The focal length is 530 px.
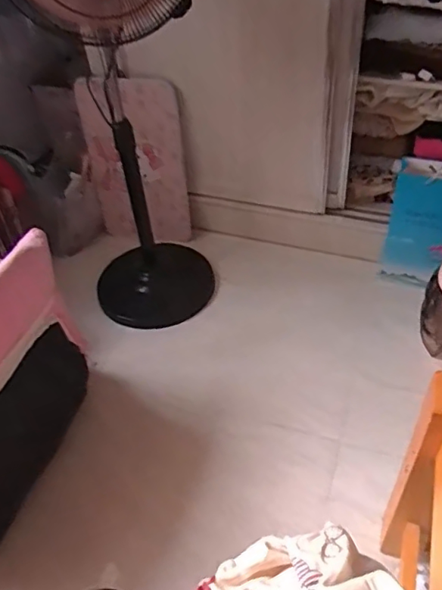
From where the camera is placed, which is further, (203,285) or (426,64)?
(203,285)

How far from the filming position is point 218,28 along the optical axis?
122.9cm

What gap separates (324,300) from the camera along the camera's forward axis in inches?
59.83

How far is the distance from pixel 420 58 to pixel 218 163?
1.948ft

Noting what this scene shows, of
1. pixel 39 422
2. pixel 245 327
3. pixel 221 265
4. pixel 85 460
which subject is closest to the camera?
pixel 39 422

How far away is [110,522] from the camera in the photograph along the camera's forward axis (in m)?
1.10

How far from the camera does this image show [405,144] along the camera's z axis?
4.558 feet

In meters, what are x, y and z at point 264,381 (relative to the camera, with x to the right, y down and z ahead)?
(0.109, 0.215, 1.298)

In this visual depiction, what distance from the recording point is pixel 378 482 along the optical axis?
1.03 meters

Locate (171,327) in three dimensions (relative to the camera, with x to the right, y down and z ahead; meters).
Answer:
(-0.130, 0.089, 1.428)

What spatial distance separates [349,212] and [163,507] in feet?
3.00

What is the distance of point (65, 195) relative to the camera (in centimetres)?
159.0

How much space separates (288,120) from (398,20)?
1.182ft

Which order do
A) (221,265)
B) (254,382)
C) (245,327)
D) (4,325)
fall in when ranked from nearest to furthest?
1. (4,325)
2. (254,382)
3. (245,327)
4. (221,265)

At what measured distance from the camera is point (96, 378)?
50.13 inches

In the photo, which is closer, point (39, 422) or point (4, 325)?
point (4, 325)

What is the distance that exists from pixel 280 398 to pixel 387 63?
32.55 inches

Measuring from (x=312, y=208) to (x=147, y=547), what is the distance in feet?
3.20

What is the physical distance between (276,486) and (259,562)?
22.88 inches

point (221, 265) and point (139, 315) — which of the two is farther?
point (221, 265)

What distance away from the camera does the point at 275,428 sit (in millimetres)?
1190

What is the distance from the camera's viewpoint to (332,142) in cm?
141.4

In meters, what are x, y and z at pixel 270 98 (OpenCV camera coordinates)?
(0.131, -0.506, 1.375)
